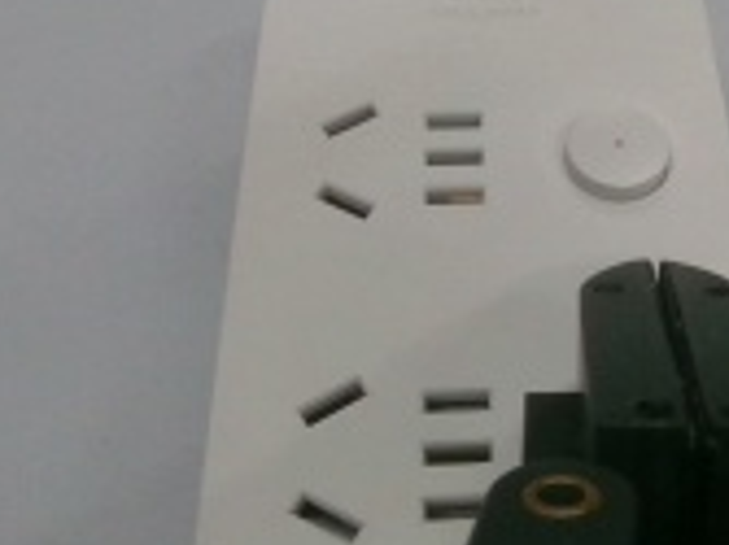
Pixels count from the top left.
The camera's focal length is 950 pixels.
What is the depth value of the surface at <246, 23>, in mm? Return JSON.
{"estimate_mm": 190}

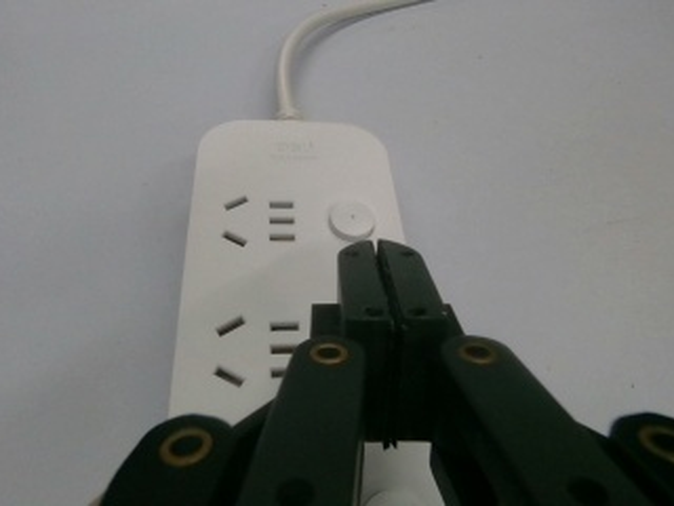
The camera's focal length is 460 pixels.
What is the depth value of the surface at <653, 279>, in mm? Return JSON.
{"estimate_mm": 189}

